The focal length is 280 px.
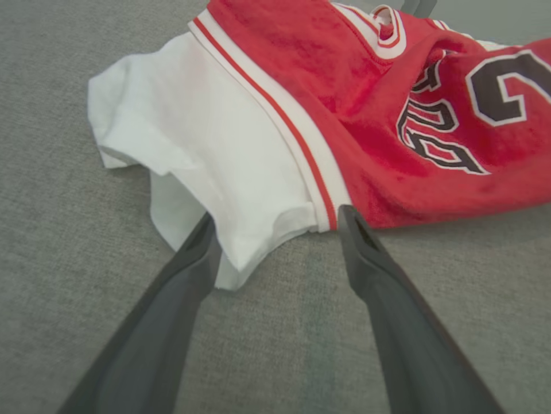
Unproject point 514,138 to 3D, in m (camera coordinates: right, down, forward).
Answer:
(0.131, -0.037, 0.148)

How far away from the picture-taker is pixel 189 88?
135mm

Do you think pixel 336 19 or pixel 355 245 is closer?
pixel 355 245

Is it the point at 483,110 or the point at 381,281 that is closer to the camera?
the point at 381,281

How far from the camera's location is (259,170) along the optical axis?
127 mm

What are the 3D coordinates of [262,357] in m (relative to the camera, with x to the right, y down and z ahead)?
(-0.005, 0.057, 0.106)

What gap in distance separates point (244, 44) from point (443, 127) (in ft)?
0.421

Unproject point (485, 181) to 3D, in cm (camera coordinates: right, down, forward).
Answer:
(10.6, -1.3, 13.9)

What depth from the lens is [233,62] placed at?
0.515 ft

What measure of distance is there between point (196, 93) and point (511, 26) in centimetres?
79.7

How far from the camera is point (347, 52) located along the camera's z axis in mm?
162

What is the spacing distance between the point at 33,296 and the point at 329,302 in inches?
4.46

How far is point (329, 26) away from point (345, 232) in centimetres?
13.7

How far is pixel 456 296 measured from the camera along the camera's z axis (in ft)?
0.422

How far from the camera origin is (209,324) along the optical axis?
10.7 cm

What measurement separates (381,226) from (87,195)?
13.2 cm

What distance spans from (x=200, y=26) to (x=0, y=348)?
7.08 inches

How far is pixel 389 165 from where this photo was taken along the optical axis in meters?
0.145

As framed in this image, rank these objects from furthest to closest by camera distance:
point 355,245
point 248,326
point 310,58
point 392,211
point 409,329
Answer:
point 310,58 > point 392,211 > point 248,326 > point 355,245 > point 409,329

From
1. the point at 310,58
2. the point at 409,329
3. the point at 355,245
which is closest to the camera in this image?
the point at 409,329

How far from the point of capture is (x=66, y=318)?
0.098m

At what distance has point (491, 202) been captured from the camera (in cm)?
13.1

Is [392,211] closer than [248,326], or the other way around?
[248,326]
